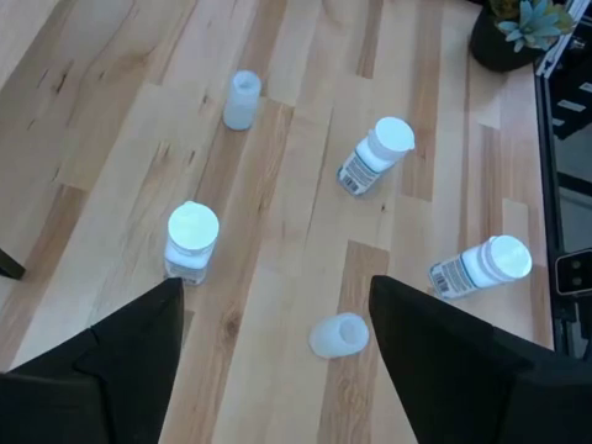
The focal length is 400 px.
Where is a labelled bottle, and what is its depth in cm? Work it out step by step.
Position in the image: (194, 226)
Edge pixels: (167, 236), (212, 249)
Apparent size = √((212 − 167)² + (249 − 236)²) = 47 px
Actual size ≈ 3.5 cm
Distance from the camera = focal length × actual size ÷ apparent size = 400 × 3.5 ÷ 47 = 29.8 cm
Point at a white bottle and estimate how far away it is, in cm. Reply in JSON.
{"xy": [380, 149], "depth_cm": 37.2}
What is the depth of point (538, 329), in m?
0.411
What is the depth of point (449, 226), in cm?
44.2
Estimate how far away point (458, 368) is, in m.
0.069
